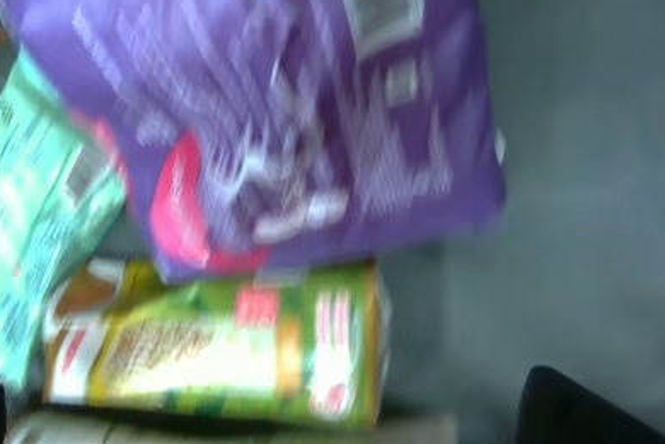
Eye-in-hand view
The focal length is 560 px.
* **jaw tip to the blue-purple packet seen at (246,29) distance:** 85 mm
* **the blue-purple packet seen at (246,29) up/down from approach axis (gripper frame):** up by 51 mm
